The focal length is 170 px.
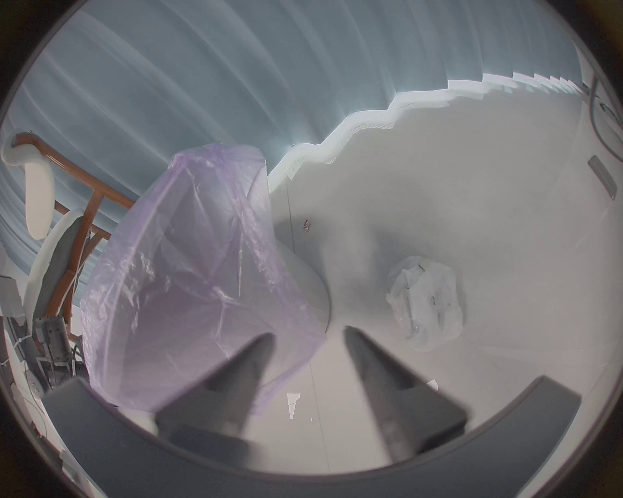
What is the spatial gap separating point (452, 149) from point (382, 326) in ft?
1.168

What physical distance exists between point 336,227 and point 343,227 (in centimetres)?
1.6

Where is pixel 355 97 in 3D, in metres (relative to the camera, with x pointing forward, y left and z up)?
(0.382, -0.135, 0.452)

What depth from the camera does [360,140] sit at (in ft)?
1.260

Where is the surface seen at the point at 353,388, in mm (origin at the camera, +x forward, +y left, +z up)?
(176, -56, -179)

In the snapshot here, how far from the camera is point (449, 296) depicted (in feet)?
0.485

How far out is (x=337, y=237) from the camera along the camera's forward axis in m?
0.301

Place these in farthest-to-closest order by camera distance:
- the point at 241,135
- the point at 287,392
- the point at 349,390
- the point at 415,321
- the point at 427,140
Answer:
the point at 241,135, the point at 427,140, the point at 287,392, the point at 349,390, the point at 415,321

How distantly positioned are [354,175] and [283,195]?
8.32 inches

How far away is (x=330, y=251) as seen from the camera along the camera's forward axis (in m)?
0.297

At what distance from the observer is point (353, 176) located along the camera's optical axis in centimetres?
34.0

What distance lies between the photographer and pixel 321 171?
0.417m

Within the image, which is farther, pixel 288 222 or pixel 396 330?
pixel 288 222

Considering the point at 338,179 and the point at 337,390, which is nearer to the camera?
the point at 337,390

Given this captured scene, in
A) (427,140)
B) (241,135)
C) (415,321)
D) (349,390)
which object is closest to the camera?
(415,321)

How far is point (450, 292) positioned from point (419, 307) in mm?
77

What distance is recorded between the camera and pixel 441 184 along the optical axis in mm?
225

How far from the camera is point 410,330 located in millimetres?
115

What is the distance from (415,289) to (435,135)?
1.239ft

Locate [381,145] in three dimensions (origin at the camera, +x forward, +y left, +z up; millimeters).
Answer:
(334, -166, 244)

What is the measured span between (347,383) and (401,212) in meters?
0.262

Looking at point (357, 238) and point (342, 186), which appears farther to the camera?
point (342, 186)

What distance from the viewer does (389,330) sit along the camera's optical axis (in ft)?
0.620
